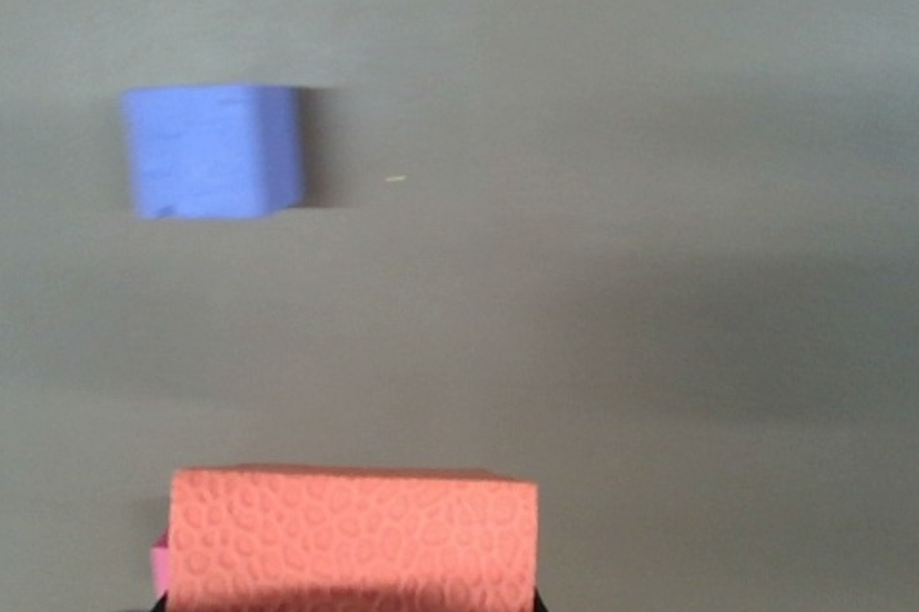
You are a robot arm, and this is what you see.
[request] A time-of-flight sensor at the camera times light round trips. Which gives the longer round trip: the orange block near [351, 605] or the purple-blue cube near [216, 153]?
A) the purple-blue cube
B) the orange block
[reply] A)
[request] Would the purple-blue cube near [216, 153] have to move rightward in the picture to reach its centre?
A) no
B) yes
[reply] B)
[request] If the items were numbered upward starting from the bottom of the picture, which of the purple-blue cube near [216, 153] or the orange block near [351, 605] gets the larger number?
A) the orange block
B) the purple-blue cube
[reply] B)
